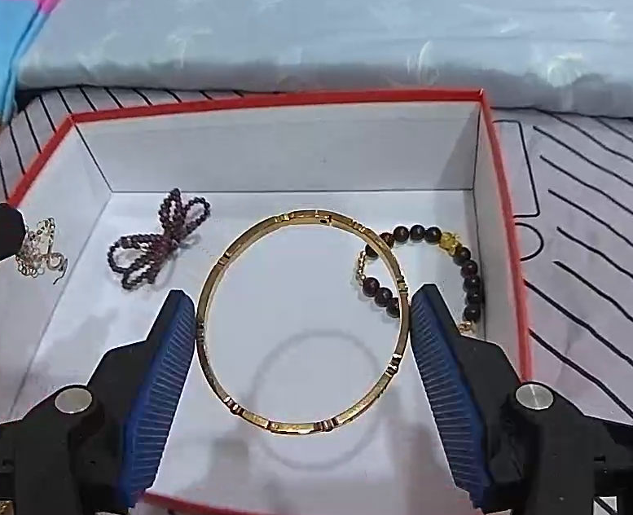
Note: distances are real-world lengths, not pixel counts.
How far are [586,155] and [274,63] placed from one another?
8.08 inches

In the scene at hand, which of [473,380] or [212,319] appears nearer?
[473,380]

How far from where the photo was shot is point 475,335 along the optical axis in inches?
8.22

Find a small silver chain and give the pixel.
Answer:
(40, 253)

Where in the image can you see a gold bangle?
(305, 332)

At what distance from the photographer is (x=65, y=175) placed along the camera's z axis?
0.849 feet

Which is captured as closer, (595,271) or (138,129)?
(595,271)

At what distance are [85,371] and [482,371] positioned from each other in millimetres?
202

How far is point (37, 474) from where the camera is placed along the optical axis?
0.061 meters

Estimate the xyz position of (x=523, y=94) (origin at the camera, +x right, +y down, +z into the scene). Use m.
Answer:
(0.127, -0.095, 0.276)

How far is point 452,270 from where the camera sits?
9.18 inches

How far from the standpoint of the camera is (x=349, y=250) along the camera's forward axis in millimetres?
249

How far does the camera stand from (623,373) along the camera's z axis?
18.5 cm

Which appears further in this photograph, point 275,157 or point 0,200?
point 0,200

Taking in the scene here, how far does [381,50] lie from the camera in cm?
29.6

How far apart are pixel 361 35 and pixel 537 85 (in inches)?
4.77

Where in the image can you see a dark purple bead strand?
(155, 248)

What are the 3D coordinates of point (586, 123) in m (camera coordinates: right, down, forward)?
(0.168, -0.077, 0.274)

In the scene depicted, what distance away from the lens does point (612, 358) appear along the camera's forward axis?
0.190m

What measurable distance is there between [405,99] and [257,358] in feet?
0.444
